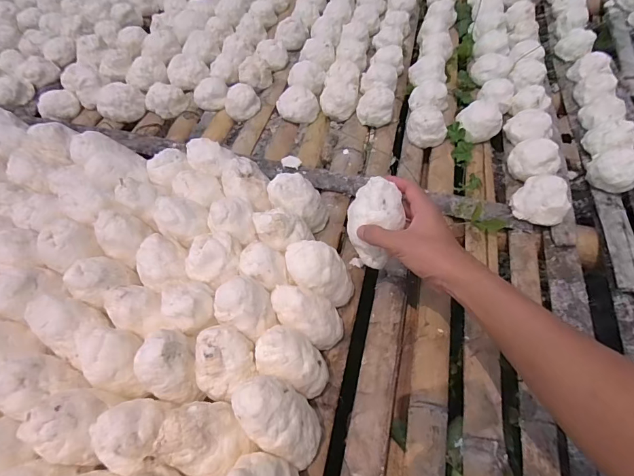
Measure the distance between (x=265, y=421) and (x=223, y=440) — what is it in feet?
0.147

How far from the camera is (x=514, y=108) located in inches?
28.82

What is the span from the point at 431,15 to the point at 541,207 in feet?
1.862

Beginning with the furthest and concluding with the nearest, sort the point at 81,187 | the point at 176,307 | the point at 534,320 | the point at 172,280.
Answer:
the point at 81,187
the point at 172,280
the point at 176,307
the point at 534,320

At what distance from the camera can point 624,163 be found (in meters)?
0.576

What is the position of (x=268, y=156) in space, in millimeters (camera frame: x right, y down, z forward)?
(-89, -150, 722)

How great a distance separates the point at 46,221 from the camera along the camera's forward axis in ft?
1.809

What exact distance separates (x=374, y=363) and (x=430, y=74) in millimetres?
579

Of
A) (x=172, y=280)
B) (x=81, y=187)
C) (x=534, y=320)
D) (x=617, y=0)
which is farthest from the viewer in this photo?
(x=617, y=0)

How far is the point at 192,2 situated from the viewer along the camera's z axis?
3.176 ft

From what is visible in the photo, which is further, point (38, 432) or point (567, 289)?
point (567, 289)

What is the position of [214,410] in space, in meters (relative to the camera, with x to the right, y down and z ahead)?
(-0.100, 0.169, 0.385)

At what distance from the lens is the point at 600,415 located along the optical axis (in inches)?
11.12

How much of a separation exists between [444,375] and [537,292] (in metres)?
0.185

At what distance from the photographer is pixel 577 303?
0.516 m

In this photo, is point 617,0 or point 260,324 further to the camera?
point 617,0

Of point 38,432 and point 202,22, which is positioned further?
point 202,22

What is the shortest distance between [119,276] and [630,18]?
1174mm

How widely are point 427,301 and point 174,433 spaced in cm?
34.1

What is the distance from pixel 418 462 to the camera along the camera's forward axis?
1.388 feet

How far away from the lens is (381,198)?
459 millimetres

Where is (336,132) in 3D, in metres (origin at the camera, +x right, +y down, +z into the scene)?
(0.037, -0.199, 0.740)

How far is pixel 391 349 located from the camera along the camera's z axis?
1.624ft
